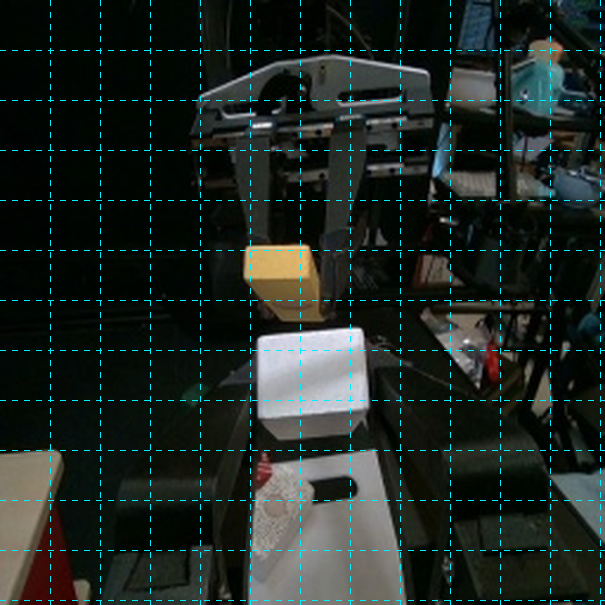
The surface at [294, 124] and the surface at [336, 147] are 28 mm apart.
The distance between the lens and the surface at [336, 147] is 205 mm.
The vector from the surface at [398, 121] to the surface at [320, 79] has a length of 48 mm.
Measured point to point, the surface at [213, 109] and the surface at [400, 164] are 115 mm apart.
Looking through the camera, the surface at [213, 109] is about 224 mm away.
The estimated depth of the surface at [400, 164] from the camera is 217 mm.
